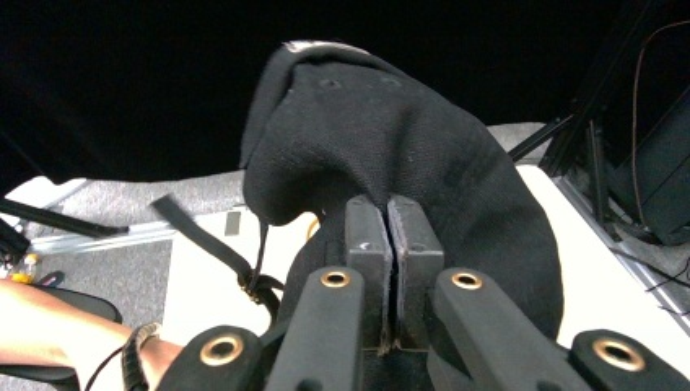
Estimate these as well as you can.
(1) As seen in the photo, which lies farther from the camera: the spot at pixel 375,175 or the spot at pixel 641,153?
Solution: spot at pixel 641,153
(2) As seen in the photo, which lies farther from the camera: the spot at pixel 651,142 or the spot at pixel 34,197?
Solution: spot at pixel 34,197
(3) How far is the spot at pixel 544,80 from where the picture was taken, in m?
Solution: 1.20
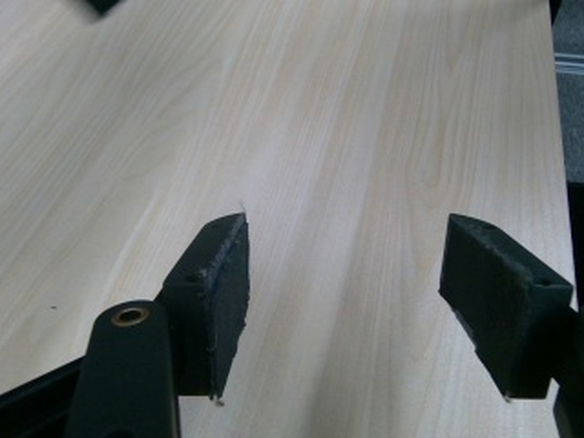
(4) As seen in the photo, which lies farther from the camera: the spot at pixel 356,334 or the spot at pixel 325,104?
Solution: spot at pixel 325,104
(5) As seen in the photo, which lies farther from the camera: the spot at pixel 221,199 or the spot at pixel 411,365?
Solution: spot at pixel 221,199
(6) How far is the spot at pixel 4,375 from where the picture was taken, in m?
Solution: 0.20
